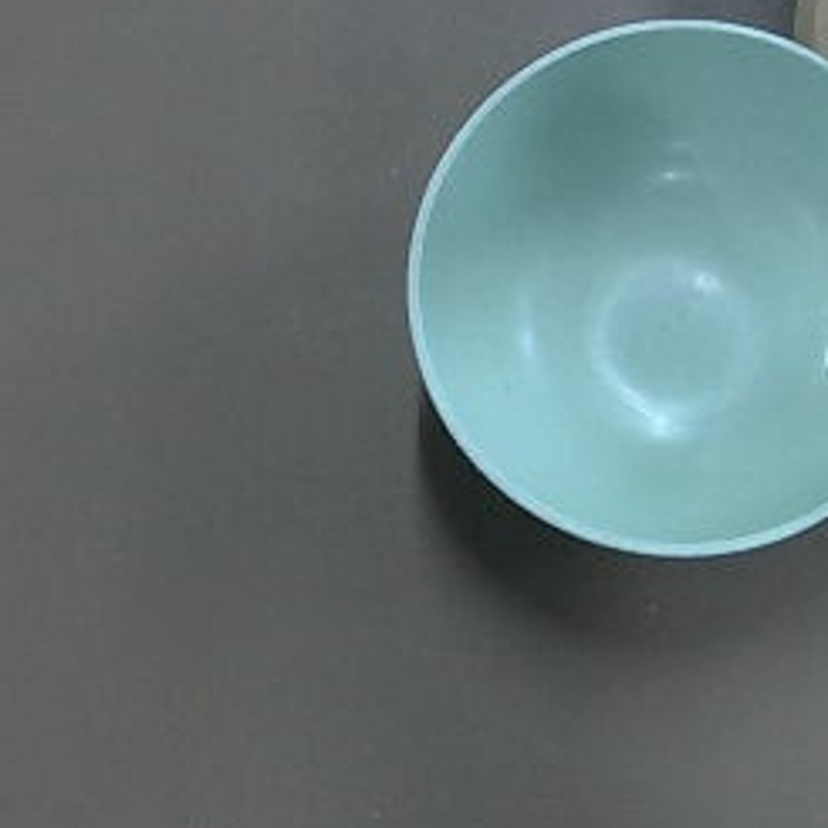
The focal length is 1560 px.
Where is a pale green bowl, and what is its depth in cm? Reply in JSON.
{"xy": [684, 261], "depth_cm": 43.5}
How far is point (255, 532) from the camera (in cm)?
43.6
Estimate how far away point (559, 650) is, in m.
0.42
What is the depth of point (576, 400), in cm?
42.4
